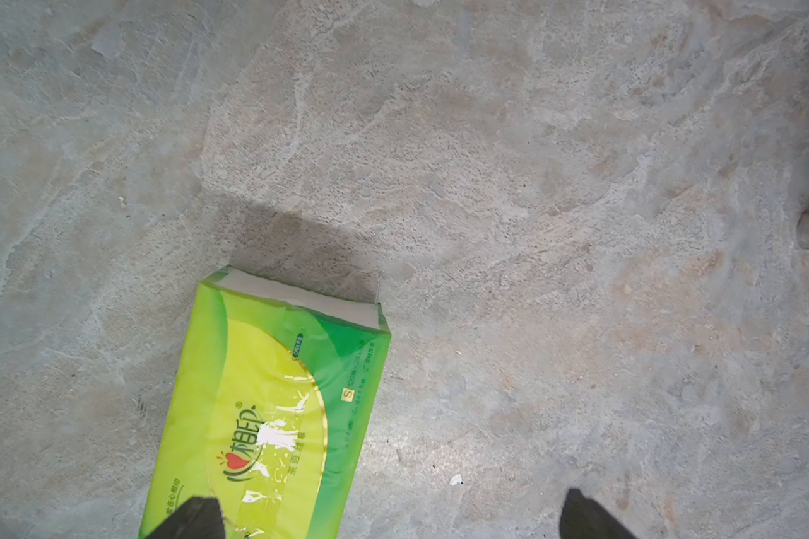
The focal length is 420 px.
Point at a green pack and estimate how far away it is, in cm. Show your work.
Pixel: (282, 360)
Opposite edges: (170, 405), (360, 452)
Span in pixels = sqrt((360 - 170)^2 + (452 - 405)^2) = 196 px
Real span ≈ 9.1 cm
Depth = focal length * real span / span in pixels = 420 * 9.1 / 196 = 19.5 cm
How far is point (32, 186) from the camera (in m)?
0.230
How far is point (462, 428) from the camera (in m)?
0.288
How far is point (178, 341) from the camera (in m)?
0.252
